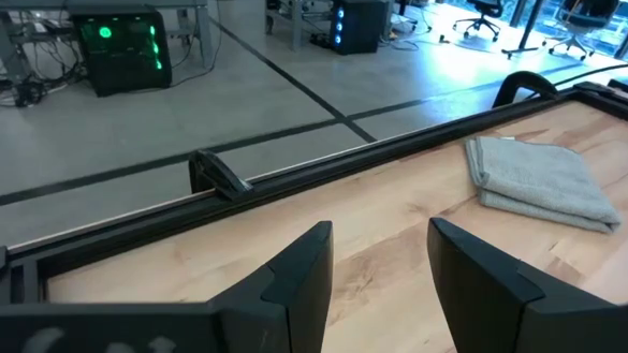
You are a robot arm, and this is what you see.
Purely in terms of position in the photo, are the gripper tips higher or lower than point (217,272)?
higher
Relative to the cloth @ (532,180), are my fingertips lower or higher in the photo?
lower
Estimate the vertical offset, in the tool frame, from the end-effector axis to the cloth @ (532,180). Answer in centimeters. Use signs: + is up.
-9
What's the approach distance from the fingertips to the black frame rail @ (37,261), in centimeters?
11
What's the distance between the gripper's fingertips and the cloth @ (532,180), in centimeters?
36
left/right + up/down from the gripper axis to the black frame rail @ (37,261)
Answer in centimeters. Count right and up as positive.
[-23, -8]
